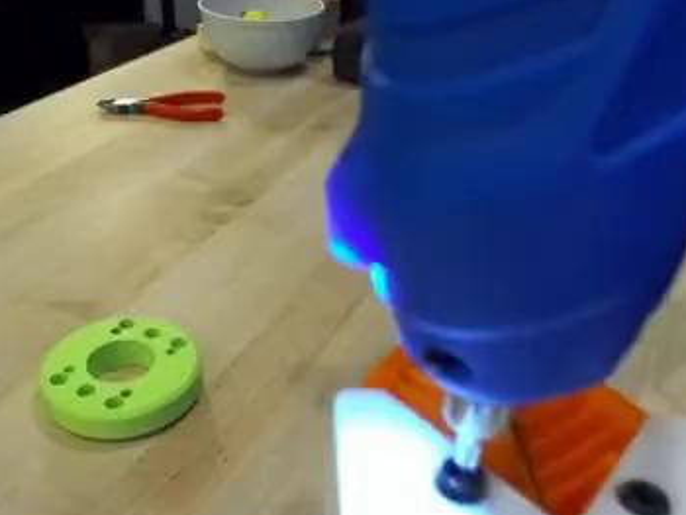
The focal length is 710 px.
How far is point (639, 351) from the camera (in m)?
0.458
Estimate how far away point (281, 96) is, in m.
0.811
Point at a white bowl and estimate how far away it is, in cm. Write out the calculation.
Pixel: (259, 46)
Edge pixels: (204, 30), (320, 30)
Apparent span = 320 - 204 = 116 px
Real span ~ 13.5 cm
Distance from the camera = focal length * real span / apparent span = 710 * 13.5 / 116 = 82.6 cm
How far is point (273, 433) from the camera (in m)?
0.389
